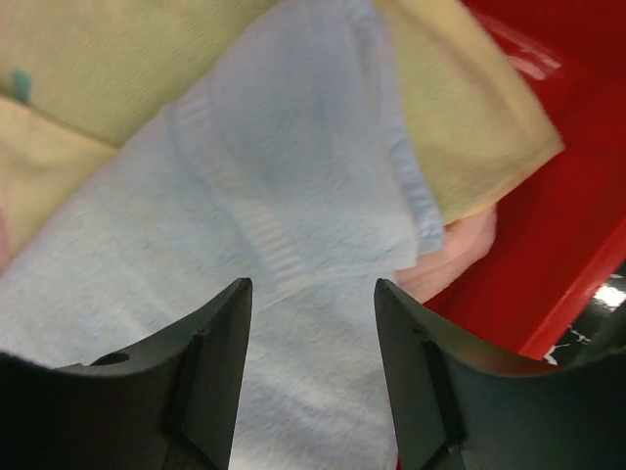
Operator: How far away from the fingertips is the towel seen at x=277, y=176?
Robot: about 5.6 centimeters
